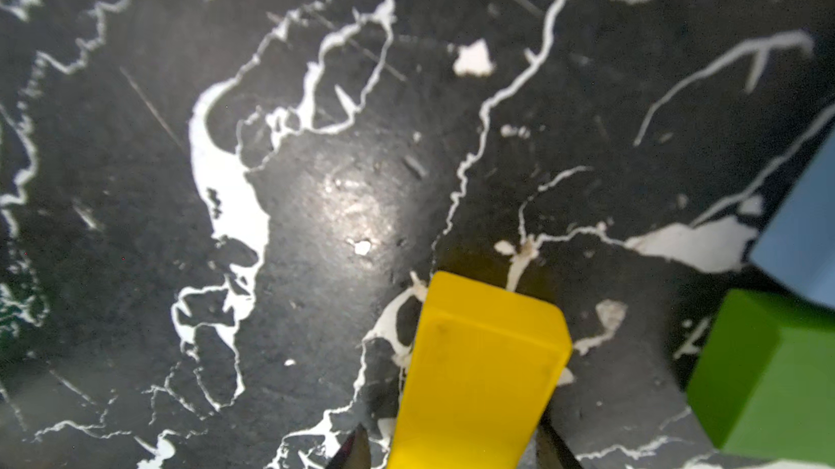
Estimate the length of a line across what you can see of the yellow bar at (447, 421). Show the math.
Physical size: about 2.9 cm
Endpoints: (398, 409), (528, 442)
Size in pixels = sqrt((528 - 398)^2 + (442 - 409)^2) = 134 px
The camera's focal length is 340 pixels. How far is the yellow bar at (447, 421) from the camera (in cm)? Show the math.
Depth = focal length * physical size / size in pixels = 340 * 2.9 / 134 = 7.4 cm
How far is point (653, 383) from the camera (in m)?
0.083
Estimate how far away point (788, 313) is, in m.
0.062
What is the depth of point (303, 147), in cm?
6.8
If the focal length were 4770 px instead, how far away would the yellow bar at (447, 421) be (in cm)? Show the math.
Depth = focal length * physical size / size in pixels = 4770 * 2.9 / 134 = 103.2 cm
